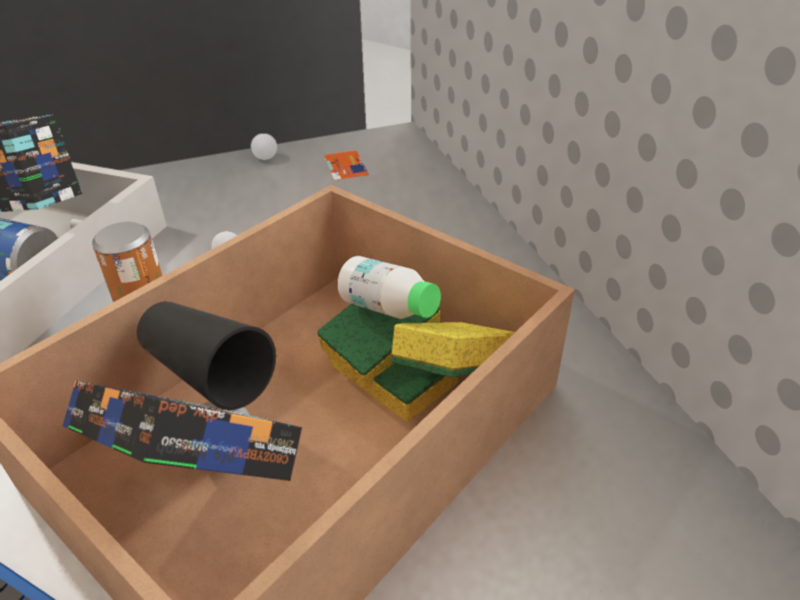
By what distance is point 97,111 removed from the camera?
1.295m

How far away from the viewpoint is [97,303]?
765 mm

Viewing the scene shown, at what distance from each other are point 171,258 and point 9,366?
0.339m

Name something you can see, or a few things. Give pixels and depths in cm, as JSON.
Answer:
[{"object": "card", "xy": [346, 165], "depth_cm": 102.3}, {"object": "cup", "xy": [196, 346], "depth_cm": 50.5}]

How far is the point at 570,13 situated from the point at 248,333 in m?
0.440

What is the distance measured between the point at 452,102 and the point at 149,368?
59.0cm

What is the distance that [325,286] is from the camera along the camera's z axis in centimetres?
77.9

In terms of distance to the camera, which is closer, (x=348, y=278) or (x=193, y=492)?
(x=193, y=492)

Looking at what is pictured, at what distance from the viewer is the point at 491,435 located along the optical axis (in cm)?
56.1

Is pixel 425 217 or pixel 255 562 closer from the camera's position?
pixel 255 562

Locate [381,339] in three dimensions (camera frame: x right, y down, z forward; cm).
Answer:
(-1.7, 3.7, 61.8)

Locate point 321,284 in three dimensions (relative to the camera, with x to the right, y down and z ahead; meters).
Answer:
(-0.092, -0.018, 0.773)

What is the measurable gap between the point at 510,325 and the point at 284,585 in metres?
0.340

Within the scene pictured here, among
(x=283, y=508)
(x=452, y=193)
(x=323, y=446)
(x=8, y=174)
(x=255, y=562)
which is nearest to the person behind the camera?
(x=255, y=562)

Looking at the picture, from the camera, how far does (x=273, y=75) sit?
4.503 feet

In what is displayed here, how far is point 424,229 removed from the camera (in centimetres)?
65.7

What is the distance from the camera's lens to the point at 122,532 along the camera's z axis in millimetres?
529

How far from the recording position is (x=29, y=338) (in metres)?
0.709
